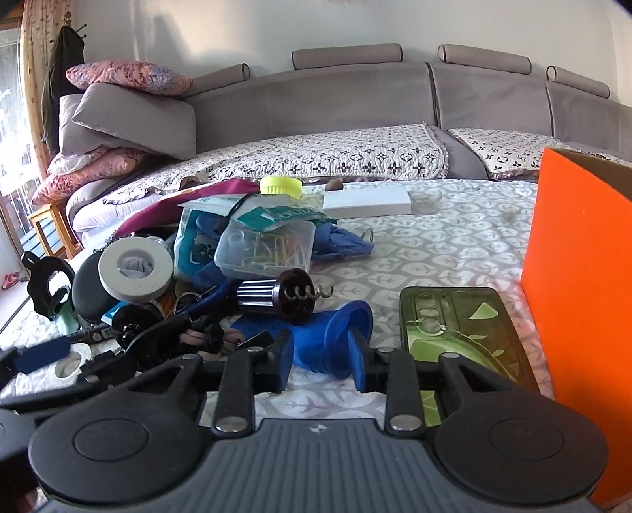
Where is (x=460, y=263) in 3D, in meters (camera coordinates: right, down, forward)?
(0.093, -0.006, 0.186)

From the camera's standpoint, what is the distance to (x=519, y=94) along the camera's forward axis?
88.5 centimetres

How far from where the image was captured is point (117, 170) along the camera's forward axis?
0.817 m

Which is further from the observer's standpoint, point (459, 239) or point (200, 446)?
point (459, 239)

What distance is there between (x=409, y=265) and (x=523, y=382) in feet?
0.357

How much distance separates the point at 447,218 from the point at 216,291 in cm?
19.6

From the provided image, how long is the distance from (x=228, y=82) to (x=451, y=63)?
0.936 meters

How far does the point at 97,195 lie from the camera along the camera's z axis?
783 mm

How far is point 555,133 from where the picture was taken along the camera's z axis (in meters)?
0.908

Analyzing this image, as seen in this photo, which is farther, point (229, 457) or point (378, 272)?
point (378, 272)

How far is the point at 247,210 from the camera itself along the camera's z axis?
0.160 metres

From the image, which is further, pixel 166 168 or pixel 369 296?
pixel 166 168

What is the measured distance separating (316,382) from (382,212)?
176 mm

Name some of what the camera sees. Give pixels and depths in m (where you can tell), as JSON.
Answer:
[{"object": "dark corkscrew", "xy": [284, 294], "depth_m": 0.143}, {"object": "table", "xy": [454, 245], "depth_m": 0.204}, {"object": "orange box", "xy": [581, 276]}, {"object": "green phone case", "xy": [462, 328], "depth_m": 0.130}]

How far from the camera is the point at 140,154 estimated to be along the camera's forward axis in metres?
0.887

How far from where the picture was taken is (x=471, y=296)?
14.8cm

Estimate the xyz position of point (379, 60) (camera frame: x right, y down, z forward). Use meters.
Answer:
(0.220, -0.828, 0.929)

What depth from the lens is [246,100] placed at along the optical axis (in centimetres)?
105.7
